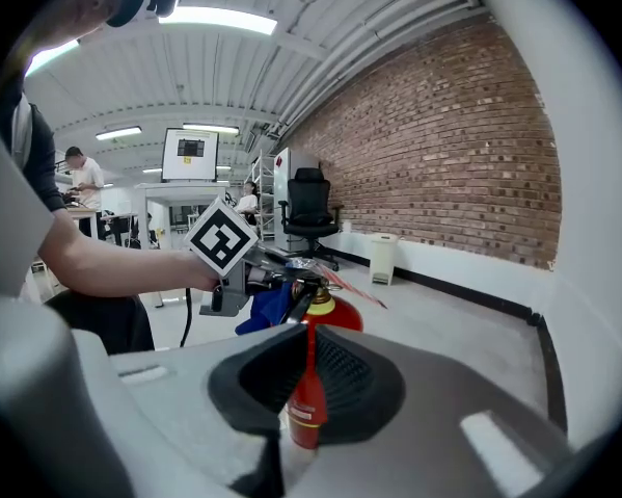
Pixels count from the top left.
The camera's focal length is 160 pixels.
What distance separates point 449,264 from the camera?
Maybe 38.7 inches.
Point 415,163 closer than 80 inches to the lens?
yes
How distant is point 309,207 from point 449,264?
That's roughly 58.7 inches.
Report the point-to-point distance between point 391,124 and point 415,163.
Approximately 20.5 inches.
